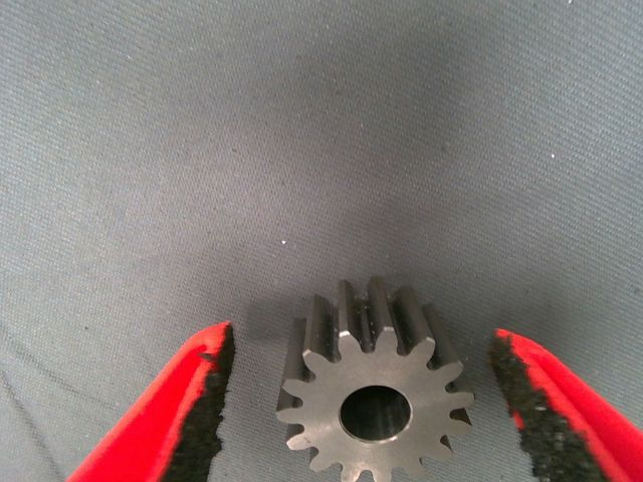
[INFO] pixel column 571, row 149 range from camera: 9.1 cm
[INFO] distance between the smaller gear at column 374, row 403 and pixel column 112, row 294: 7.4 cm
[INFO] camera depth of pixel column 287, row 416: 8.2 cm
